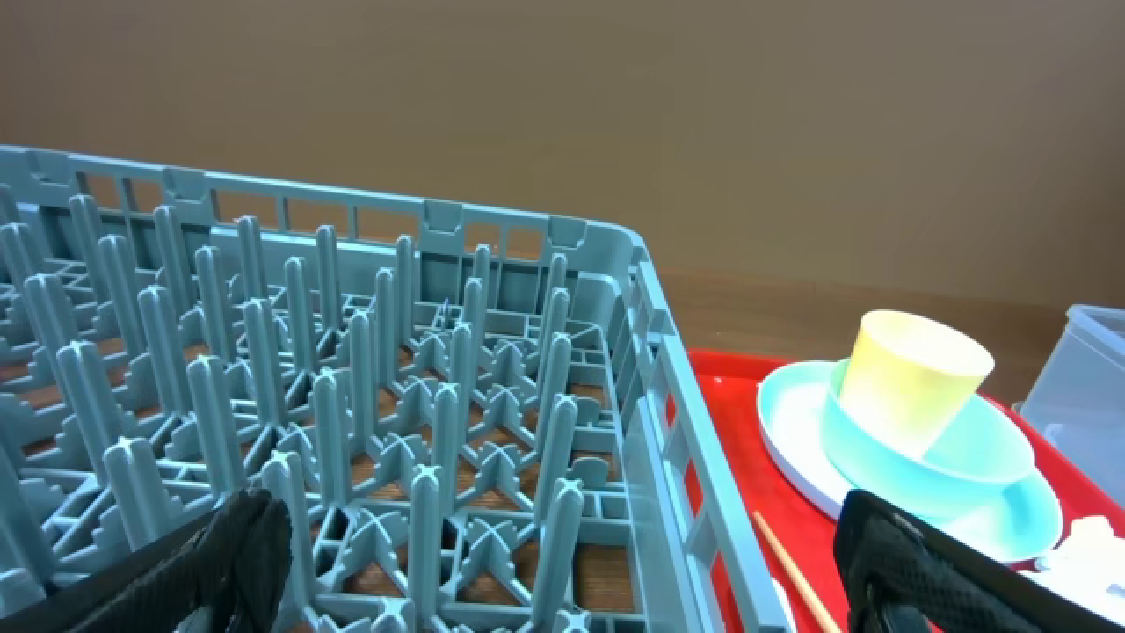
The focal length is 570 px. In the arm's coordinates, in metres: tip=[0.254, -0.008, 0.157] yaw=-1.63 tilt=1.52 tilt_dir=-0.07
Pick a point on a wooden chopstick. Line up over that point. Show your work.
Wooden chopstick: pixel (814, 605)
Going straight down, the gripper lands: below the image
Error right in the image ≈ 0.153 m
Error up in the image ≈ 0.109 m
Image right, in the arm's axes = (cos(yaw), sin(yaw)) = (cos(-1.63), sin(-1.63)) = (-0.059, -0.998)
Image up, in the arm's axes = (-sin(yaw), cos(yaw)) = (0.998, -0.059)
Move = error right × image right + error up × image up = 0.153 × (-0.059, -0.998) + 0.109 × (0.998, -0.059) = (0.100, -0.159) m
New position = tip + move = (0.254, -0.008) + (0.100, -0.159) = (0.354, -0.167) m
Distance to move = √(0.100² + (-0.159)²) = 0.188 m
Lined up before moving (within 0.02 m)? 0.188 ≥ 0.02, so no
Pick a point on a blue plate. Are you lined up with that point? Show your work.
Blue plate: pixel (1013, 528)
Going straight down, the gripper lands: below the image
Error right in the image ≈ 0.287 m
Error up in the image ≈ 0.159 m
Image right, in the arm's axes = (cos(yaw), sin(yaw)) = (cos(-1.63), sin(-1.63)) = (-0.059, -0.998)
Image up, in the arm's axes = (-sin(yaw), cos(yaw)) = (0.998, -0.059)
Move = error right × image right + error up × image up = 0.287 × (-0.059, -0.998) + 0.159 × (0.998, -0.059) = (0.142, -0.296) m
New position = tip + move = (0.254, -0.008) + (0.142, -0.296) = (0.396, -0.304) m
Distance to move = √(0.142² + (-0.296)²) = 0.328 m
Lined up (within 0.02 m)? 0.328 ≥ 0.02, so no
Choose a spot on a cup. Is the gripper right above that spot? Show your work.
Cup: pixel (920, 368)
Going straight down, the gripper lands: below the image
Error right in the image ≈ 0.223 m
Error up in the image ≈ 0.207 m
Image right, in the arm's axes = (cos(yaw), sin(yaw)) = (cos(-1.63), sin(-1.63)) = (-0.059, -0.998)
Image up, in the arm's axes = (-sin(yaw), cos(yaw)) = (0.998, -0.059)
Move = error right × image right + error up × image up = 0.223 × (-0.059, -0.998) + 0.207 × (0.998, -0.059) = (0.193, -0.235) m
New position = tip + move = (0.254, -0.008) + (0.193, -0.235) = (0.447, -0.243) m
Distance to move = √(0.193² + (-0.235)²) = 0.304 m
Lined up (within 0.02 m)? 0.304 ≥ 0.02, so no
